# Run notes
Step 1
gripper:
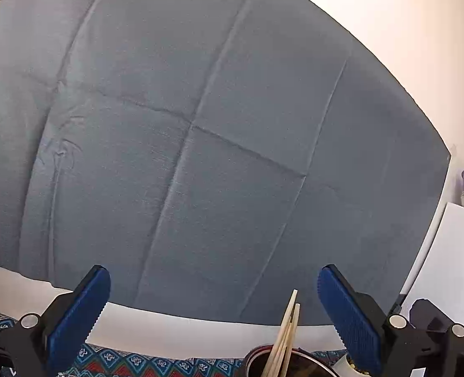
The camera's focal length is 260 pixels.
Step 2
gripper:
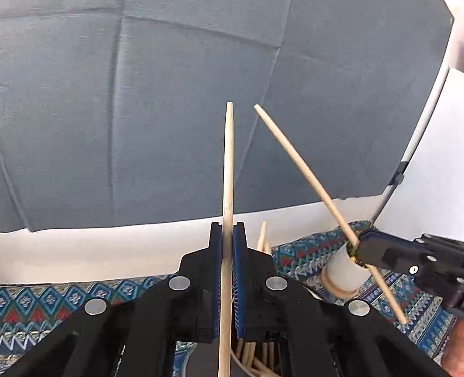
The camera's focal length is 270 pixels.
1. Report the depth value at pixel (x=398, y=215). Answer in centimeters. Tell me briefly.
Roughly 80.6 centimetres from the viewpoint.
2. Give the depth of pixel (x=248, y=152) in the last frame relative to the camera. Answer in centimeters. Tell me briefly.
Somewhere near 41.4 centimetres.
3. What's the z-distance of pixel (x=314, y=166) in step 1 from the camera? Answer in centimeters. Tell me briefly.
Around 42.0 centimetres.
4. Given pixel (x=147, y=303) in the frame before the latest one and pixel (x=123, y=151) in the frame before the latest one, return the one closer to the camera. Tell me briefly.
Pixel (x=123, y=151) in the frame before the latest one, it seems.
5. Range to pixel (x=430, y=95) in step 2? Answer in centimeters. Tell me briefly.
Depth: 59.8 centimetres.
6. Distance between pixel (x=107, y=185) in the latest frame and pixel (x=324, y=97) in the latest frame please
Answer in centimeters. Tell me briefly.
Close to 36.4 centimetres.
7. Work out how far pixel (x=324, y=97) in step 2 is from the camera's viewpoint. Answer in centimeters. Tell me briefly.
The depth is 41.1 centimetres.
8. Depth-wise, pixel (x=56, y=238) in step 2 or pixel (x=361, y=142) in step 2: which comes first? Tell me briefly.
Pixel (x=56, y=238) in step 2, by the look of it.
